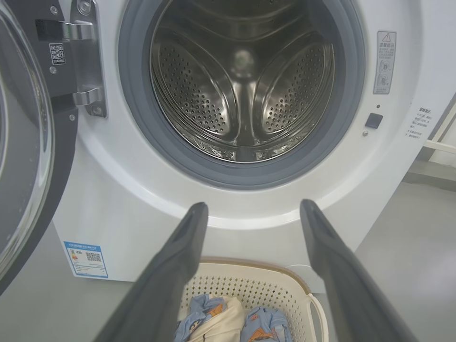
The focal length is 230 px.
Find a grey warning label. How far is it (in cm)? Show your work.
Pixel: (385, 43)
Edges: (383, 93), (387, 31)
Size in the image = sqrt((387 - 383)^2 + (93 - 31)^2) = 62 px
True size ≈ 8.2 cm
Distance from the camera = focal length * true size / size in the image = 230 * 8.2 / 62 = 30.4 cm
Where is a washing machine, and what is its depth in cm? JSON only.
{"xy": [140, 118], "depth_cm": 33.9}
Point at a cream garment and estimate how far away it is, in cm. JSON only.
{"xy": [221, 329], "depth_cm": 42.0}
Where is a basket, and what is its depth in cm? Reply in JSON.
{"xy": [263, 285], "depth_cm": 51.6}
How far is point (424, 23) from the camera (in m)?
0.283
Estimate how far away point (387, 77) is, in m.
0.334
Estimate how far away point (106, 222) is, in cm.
41.2
